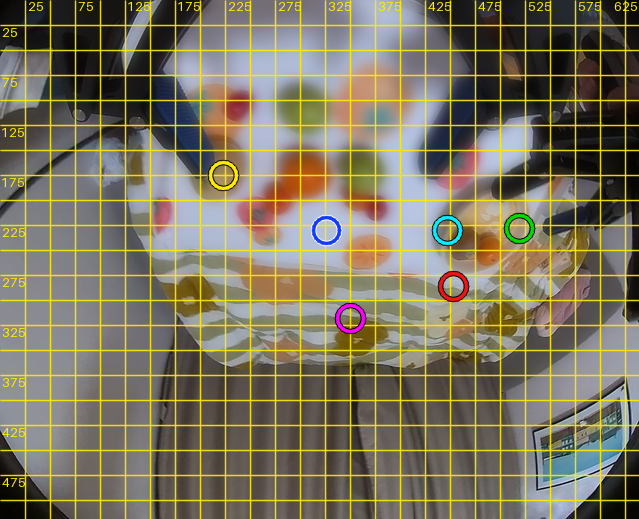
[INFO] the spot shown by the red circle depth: 81.8 centimetres
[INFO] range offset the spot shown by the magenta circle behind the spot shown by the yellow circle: 65.4 centimetres
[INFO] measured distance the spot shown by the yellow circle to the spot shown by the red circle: 86.9 centimetres
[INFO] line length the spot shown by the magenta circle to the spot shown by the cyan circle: 64.1 centimetres
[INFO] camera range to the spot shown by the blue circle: 37.9 centimetres
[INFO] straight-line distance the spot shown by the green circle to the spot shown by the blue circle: 37.3 centimetres
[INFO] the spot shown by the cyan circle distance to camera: 34.1 centimetres
